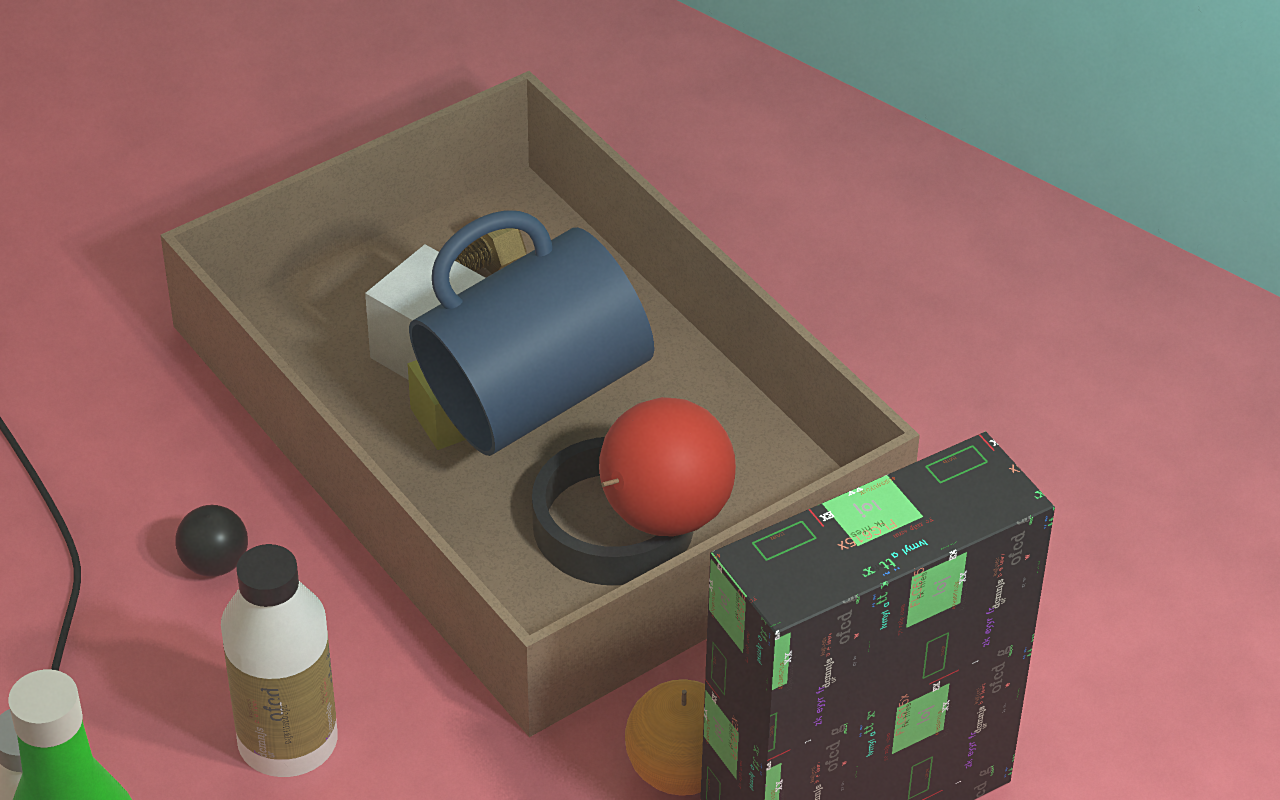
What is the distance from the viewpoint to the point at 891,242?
1859 millimetres

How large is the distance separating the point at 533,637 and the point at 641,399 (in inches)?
10.14

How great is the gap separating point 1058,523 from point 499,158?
43.3 centimetres

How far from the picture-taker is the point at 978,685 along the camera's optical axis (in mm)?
1486

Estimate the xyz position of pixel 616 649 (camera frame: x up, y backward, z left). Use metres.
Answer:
(-0.132, -1.587, 0.012)

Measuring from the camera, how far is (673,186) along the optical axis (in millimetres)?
1893

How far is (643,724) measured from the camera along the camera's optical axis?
1.534 metres

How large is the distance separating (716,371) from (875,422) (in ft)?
0.467

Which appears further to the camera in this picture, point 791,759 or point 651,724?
point 651,724

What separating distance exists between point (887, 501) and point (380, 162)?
1.709 ft

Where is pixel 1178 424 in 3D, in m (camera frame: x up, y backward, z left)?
(-0.014, -1.752, -0.315)

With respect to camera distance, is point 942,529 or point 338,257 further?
point 338,257

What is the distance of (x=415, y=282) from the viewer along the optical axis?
5.736 ft

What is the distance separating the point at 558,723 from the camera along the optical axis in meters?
1.594

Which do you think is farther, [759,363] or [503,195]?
[503,195]

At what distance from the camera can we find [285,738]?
60.80 inches

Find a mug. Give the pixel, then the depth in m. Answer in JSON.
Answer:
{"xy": [528, 332], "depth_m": 1.632}

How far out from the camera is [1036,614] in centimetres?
147.1

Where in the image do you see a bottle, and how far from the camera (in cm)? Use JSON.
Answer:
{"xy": [278, 666], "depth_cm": 150.3}
